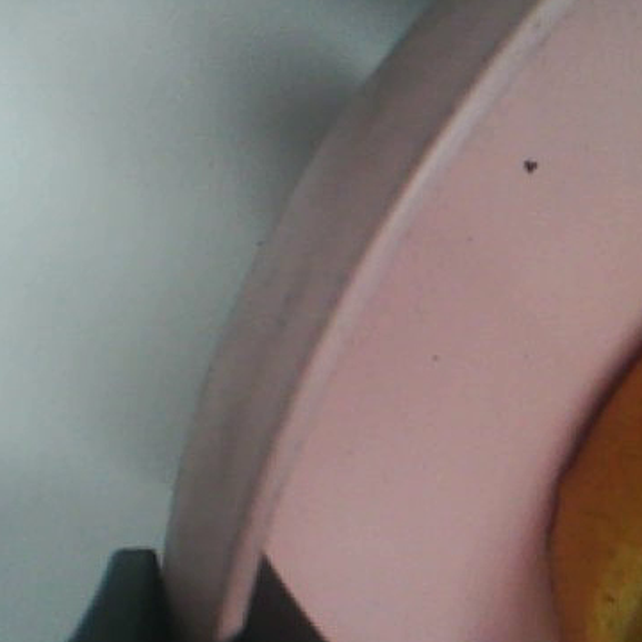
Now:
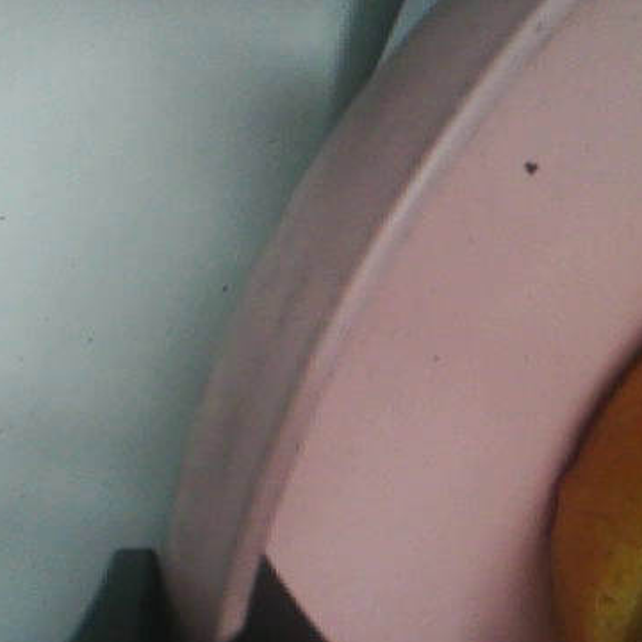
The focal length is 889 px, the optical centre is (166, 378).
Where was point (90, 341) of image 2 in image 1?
hidden
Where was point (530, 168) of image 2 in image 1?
moved
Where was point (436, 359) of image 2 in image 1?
moved
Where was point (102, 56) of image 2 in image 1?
hidden
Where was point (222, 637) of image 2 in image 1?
on the gripper
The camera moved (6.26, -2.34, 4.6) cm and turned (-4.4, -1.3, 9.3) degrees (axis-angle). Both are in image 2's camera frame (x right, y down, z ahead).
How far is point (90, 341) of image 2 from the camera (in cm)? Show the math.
Match in image 1: hidden, so can't triangulate
Depth: about 21.6 cm
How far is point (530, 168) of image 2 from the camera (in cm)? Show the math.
Match in image 1: it moved, so can't triangulate
Depth: about 11.8 cm
